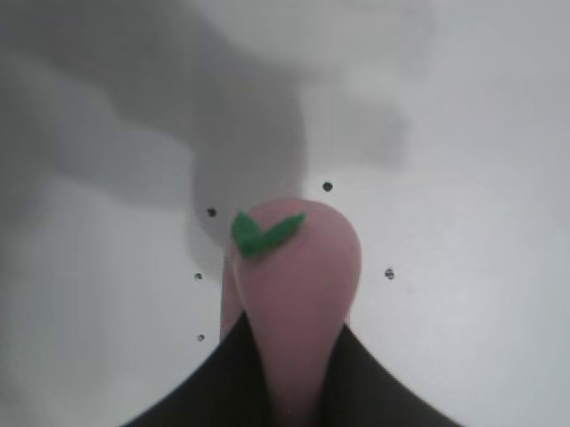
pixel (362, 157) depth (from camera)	0.265 meters
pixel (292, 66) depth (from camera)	0.260 meters
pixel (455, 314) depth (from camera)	0.274 meters
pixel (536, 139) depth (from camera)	0.259 meters
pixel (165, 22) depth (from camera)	0.259 meters
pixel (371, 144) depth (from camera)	0.264 meters
